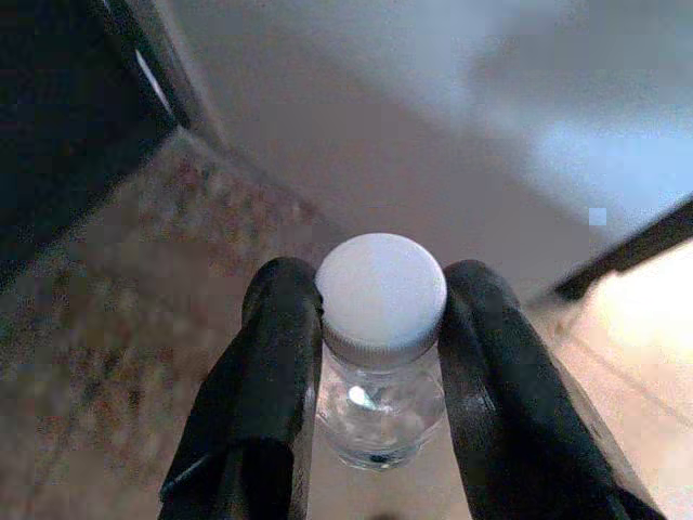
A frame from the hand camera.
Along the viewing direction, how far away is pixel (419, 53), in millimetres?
approx. 326 millimetres
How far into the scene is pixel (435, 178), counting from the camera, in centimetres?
approx. 44.4 centimetres
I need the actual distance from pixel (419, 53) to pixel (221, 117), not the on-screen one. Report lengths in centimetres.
approx. 54.4 centimetres
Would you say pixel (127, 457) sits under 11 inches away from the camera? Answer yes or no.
no
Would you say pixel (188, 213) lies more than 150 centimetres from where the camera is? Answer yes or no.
no
